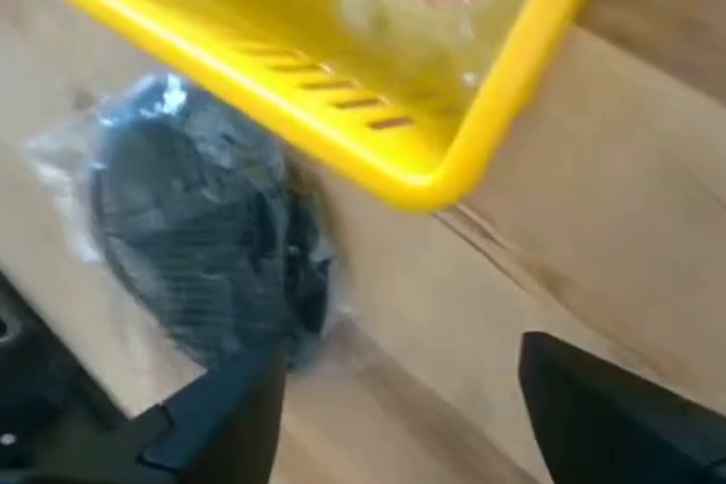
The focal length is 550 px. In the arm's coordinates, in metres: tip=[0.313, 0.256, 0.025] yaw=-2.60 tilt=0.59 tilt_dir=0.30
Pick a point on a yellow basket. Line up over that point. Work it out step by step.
Yellow basket: at (367, 116)
Spot straight below the gripper: (466, 314)
Offset right in the image ≈ -0.002 m
Offset up in the image ≈ 0.045 m
Image right, in the arm's axes = (cos(yaw), sin(yaw)) = (cos(-2.60), sin(-2.60)) = (-0.857, -0.516)
Image up, in the arm's axes = (-sin(yaw), cos(yaw)) = (0.516, -0.857)
Move = offset right × image right + offset up × image up = -0.002 × (-0.857, -0.516) + 0.045 × (0.516, -0.857) = (0.025, -0.038) m
New position = tip + move = (0.313, 0.256) + (0.025, -0.038) = (0.338, 0.218) m
Length of the move = √(0.025² + (-0.038)²) = 0.045 m
Lined up before the move (within 0.02 m)? 0.045 ≥ 0.02, so no
